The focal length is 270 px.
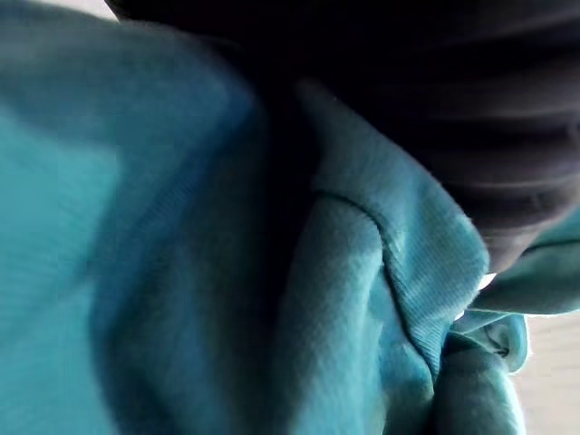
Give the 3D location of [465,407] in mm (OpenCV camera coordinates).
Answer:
(39, 42, 63)

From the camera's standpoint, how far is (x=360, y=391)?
5.0 centimetres

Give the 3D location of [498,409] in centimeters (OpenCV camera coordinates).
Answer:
(4.8, 4.3, 6.5)

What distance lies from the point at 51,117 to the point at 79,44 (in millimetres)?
13

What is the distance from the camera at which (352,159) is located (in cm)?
5.3

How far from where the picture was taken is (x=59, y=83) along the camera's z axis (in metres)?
0.038

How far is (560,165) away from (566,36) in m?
0.025

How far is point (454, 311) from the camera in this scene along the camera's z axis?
2.37 inches

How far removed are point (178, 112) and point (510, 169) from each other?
0.072 metres

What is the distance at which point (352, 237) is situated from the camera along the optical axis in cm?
5.0

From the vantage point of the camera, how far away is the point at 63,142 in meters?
0.039

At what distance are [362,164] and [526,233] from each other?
2.18 inches

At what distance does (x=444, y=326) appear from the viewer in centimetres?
6.2

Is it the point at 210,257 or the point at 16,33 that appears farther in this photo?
the point at 210,257

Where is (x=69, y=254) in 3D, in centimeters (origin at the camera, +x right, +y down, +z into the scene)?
(-3.6, 0.4, 4.3)

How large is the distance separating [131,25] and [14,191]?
3.2 centimetres

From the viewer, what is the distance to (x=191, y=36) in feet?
0.182

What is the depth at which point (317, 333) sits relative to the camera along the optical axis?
4.7 centimetres

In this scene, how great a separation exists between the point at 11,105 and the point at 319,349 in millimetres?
54
